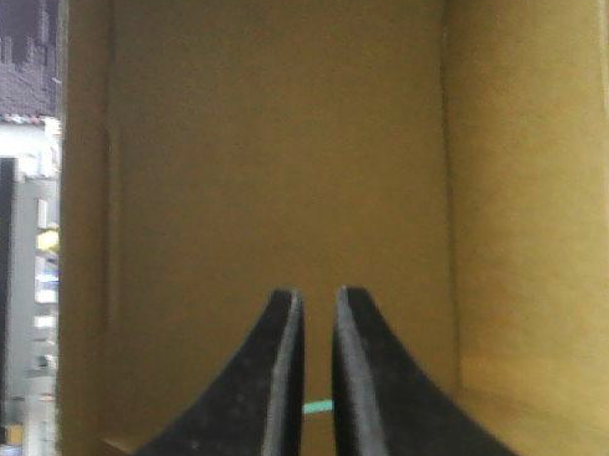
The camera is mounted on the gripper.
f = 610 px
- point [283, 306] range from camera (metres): 0.1
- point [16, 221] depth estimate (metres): 1.8
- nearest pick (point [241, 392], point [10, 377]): point [241, 392]
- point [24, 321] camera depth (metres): 1.8
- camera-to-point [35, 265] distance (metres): 1.9
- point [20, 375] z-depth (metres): 1.9
